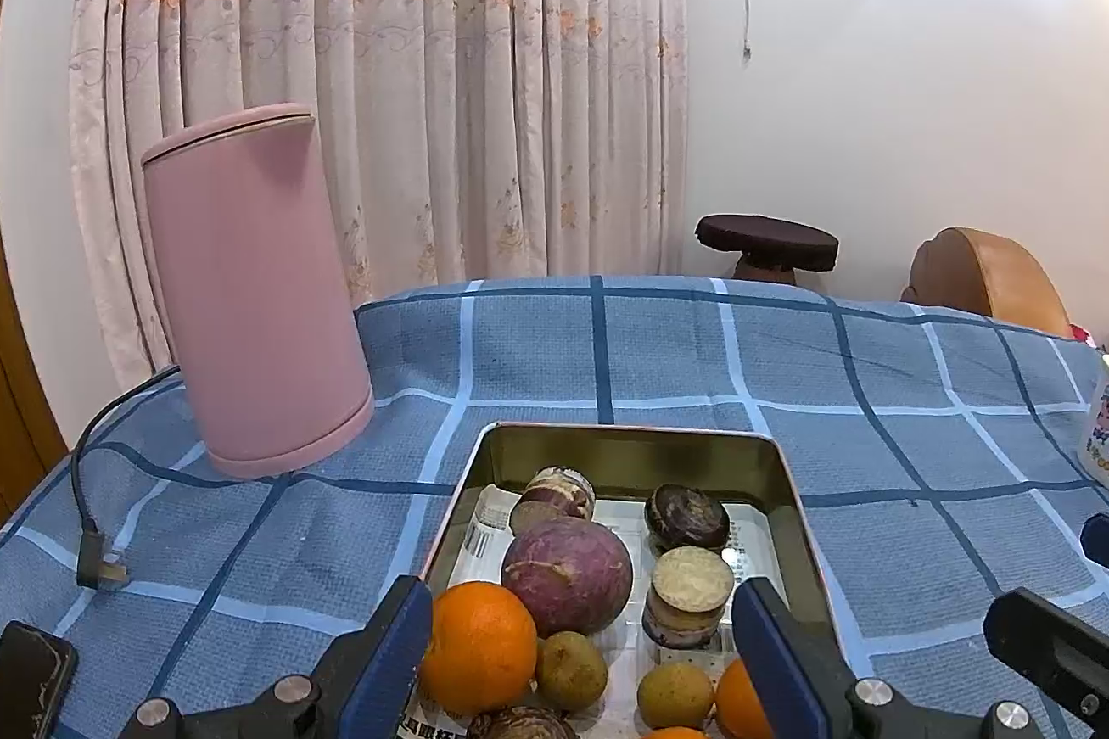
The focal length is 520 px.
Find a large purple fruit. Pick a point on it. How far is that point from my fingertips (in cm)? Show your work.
Where the fingertips would meet: pixel (578, 584), depth ≈ 13.1 cm
Large purple fruit: pixel (568, 581), depth ≈ 18.1 cm
Forward = object depth - fingertip depth = 18.1 - 13.1 = 5.0 cm
Right of the fingertips ≈ -0.4 cm
Down from the fingertips ≈ 1.2 cm
Distance = √(forward² + right² + down²) = √(5.0² + (-0.4)² + 1.2²) = 5.2 cm
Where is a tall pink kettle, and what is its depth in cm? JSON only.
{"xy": [260, 297], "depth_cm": 25.6}
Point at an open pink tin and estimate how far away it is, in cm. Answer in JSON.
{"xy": [634, 433], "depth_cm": 26.1}
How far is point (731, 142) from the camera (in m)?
2.18
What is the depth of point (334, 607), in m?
0.21
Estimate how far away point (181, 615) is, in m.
0.20
